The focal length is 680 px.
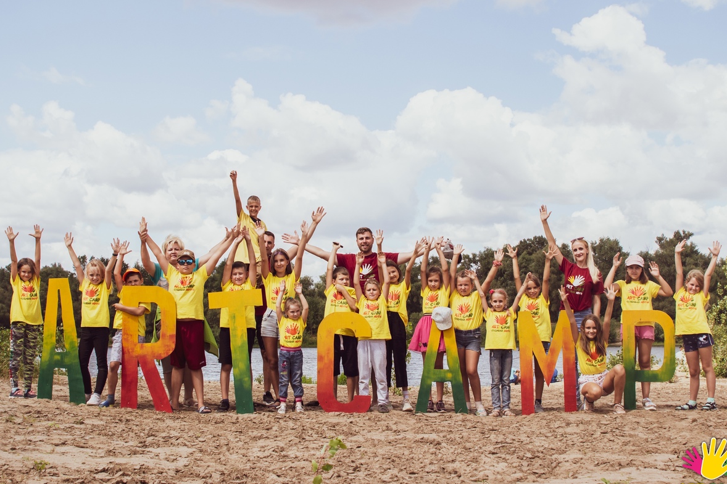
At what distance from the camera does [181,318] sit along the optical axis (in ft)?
29.3

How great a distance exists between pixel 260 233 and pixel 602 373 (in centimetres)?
507

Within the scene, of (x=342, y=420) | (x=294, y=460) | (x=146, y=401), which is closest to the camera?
(x=294, y=460)

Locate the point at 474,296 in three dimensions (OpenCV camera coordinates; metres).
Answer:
(1.49, 0.73, 9.17)

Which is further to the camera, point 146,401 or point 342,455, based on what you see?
point 146,401

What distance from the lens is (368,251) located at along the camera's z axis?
388 inches

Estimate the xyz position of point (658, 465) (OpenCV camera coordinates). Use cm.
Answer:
(261, 198, 604)

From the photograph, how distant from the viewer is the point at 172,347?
879 cm

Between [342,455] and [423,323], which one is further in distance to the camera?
[423,323]

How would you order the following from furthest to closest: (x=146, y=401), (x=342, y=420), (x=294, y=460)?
(x=146, y=401)
(x=342, y=420)
(x=294, y=460)

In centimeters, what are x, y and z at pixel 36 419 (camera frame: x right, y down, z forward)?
(-368, 200, 771)

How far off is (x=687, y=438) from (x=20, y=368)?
874 centimetres

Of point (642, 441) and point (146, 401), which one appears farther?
point (146, 401)

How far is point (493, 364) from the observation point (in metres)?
9.08

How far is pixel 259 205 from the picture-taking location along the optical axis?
1012 centimetres

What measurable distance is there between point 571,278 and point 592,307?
546 mm

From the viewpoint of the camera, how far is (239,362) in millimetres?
8946

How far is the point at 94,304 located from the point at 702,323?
8.07m

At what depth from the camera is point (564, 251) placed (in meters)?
43.5

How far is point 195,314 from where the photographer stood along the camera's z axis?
29.4 ft

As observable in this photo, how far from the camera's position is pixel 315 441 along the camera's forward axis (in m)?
7.12

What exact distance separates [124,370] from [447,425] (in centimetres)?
427

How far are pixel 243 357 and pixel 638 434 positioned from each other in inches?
191
